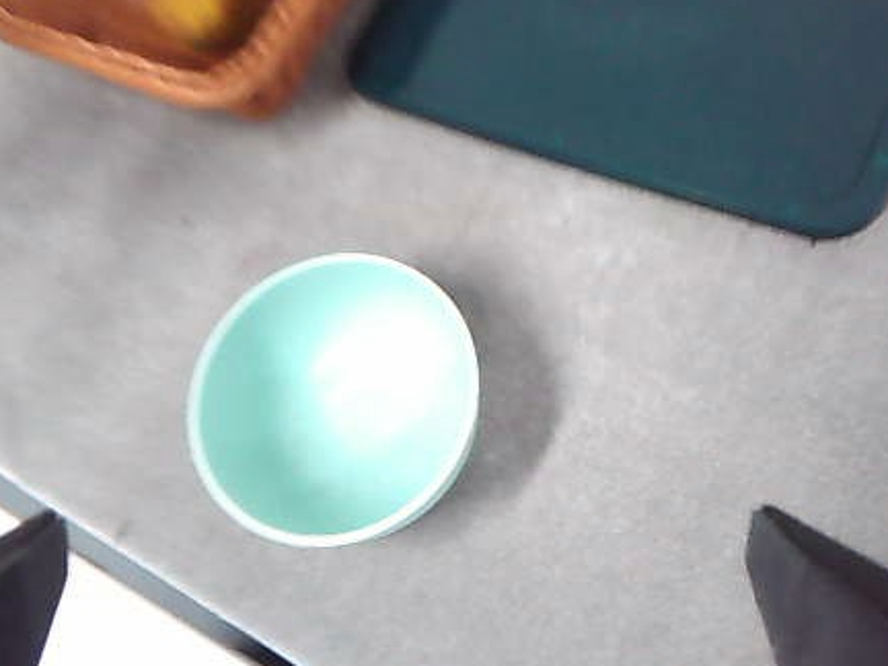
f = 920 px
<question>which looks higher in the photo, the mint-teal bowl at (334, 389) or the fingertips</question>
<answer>The mint-teal bowl at (334, 389).</answer>
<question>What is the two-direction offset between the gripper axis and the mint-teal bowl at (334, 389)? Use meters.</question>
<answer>Left by 0.034 m, then down by 0.114 m.</answer>
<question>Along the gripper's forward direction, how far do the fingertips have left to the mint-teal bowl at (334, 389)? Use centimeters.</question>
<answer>Approximately 28.1 cm.</answer>
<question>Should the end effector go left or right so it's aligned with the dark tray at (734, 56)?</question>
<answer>Right.</answer>
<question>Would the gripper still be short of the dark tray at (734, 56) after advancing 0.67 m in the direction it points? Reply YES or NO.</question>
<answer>NO.</answer>
